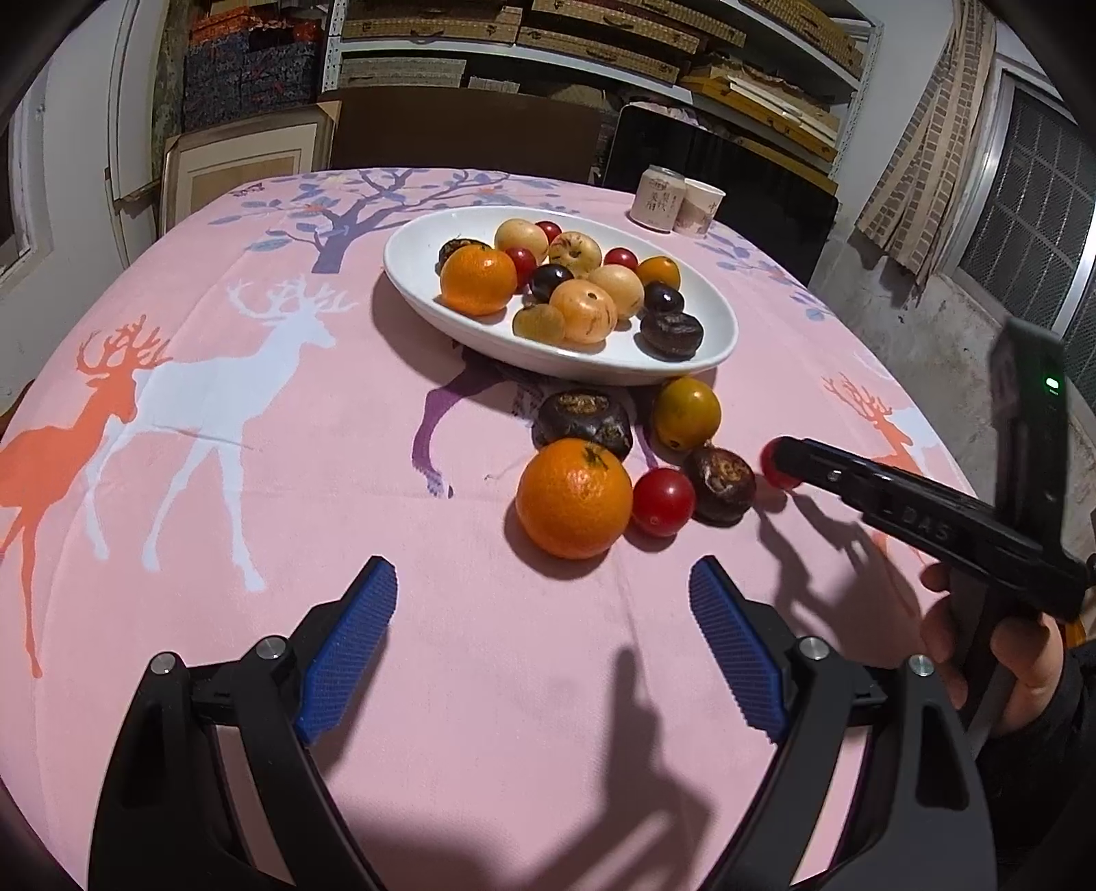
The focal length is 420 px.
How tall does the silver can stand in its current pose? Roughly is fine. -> about 9 centimetres
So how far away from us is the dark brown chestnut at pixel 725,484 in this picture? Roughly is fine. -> about 19 centimetres
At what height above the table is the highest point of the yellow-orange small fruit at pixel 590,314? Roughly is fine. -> about 4 centimetres
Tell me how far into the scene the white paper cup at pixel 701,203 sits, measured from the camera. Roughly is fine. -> about 50 centimetres
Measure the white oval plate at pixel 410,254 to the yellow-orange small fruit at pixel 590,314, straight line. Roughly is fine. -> about 14 centimetres
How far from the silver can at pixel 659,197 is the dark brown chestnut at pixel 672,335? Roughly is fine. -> about 36 centimetres
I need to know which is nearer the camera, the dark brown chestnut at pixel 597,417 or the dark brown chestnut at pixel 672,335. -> the dark brown chestnut at pixel 597,417
